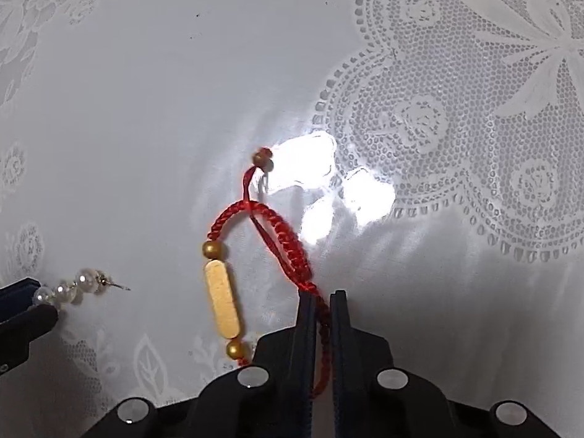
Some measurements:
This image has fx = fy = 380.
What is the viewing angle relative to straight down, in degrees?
14 degrees
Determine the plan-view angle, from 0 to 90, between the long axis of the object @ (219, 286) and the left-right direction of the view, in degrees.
75 degrees
